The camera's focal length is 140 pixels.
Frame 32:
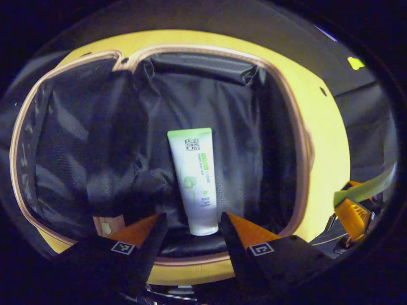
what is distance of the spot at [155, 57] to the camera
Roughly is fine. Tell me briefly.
I'd say 13 centimeters.

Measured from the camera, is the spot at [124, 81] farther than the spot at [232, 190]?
no

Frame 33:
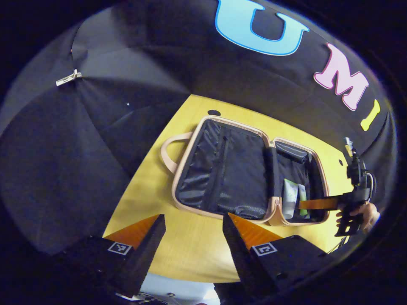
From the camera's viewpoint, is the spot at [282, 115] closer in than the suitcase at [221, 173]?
no

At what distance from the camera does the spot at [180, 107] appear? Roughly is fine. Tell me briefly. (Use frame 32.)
It's 17 centimeters away.

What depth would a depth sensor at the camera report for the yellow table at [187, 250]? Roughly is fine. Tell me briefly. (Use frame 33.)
Looks like 23 centimeters.

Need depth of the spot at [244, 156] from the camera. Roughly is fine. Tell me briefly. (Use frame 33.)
36 centimeters or so.

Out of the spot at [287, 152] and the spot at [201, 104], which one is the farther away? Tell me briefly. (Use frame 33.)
The spot at [201, 104], I'd say.

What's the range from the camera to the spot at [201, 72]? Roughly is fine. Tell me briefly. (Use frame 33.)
About 46 centimeters from the camera.

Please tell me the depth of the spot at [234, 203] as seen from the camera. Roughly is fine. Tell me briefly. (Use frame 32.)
It's about 18 centimeters away.

